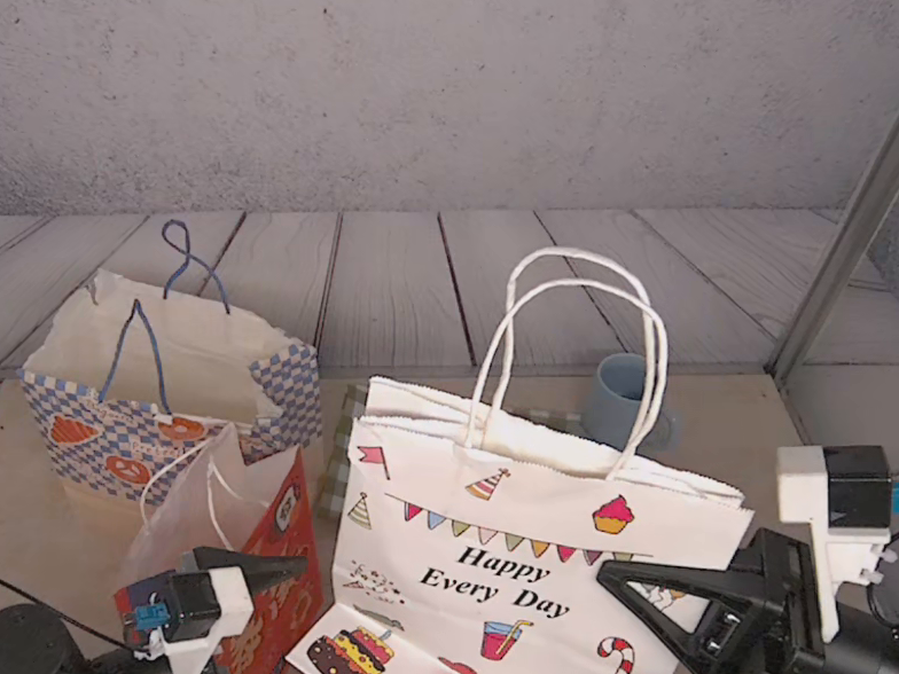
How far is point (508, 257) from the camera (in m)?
1.13
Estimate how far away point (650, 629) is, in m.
0.47
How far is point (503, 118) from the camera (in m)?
0.99
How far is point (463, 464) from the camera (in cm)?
45.3
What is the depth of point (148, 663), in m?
0.54
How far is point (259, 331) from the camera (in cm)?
91.7
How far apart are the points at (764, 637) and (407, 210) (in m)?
0.75
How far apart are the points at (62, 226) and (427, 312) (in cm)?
49.2
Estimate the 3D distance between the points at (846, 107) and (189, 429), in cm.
81.8
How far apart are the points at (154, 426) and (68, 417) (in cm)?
10.1
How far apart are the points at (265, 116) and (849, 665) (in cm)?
80.7
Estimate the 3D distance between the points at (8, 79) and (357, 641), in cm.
74.5
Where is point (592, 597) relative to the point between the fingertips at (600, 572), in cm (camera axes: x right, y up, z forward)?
-0.3, -1.5, 0.5
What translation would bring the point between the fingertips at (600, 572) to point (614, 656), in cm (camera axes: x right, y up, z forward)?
1.5, -5.2, 2.2
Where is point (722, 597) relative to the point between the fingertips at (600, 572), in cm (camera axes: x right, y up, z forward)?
5.0, -0.7, -3.8
